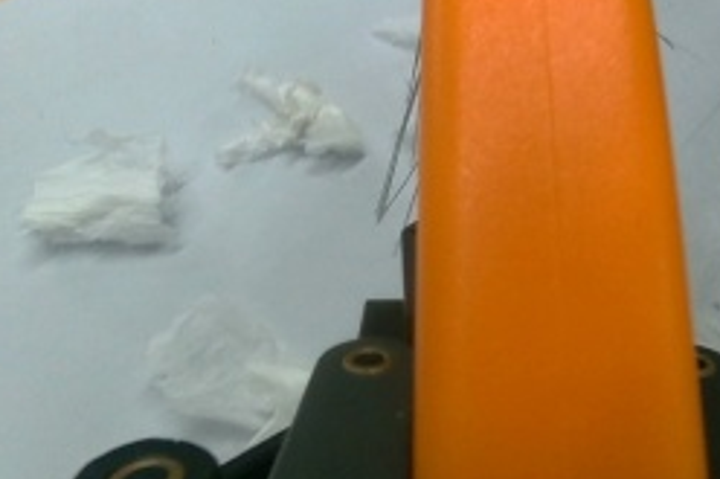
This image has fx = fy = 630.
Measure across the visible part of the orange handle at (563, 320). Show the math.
True size ~ 3.0 cm
Edges: (416, 320), (689, 320)
Apparent size = 689 - 416 = 273 px
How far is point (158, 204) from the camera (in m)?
0.21
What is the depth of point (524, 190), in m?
0.07
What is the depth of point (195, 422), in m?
0.18
